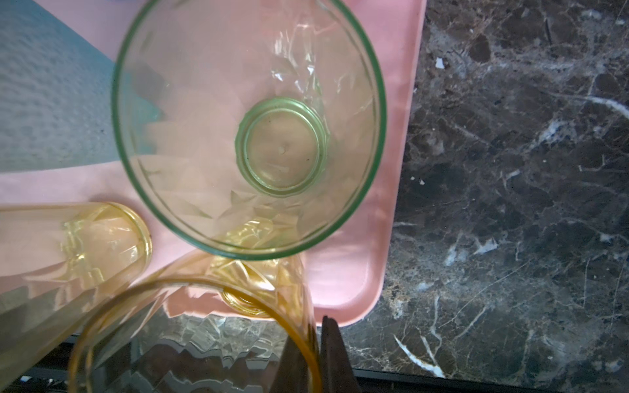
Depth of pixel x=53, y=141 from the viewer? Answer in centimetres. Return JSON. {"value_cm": 9.3}
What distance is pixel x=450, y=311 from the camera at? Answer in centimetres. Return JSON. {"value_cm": 18.0}
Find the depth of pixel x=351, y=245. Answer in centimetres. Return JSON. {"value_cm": 16.6}
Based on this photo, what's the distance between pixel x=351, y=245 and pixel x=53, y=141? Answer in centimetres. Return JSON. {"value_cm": 16.6}
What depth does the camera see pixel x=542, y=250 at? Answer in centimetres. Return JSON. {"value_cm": 17.5}
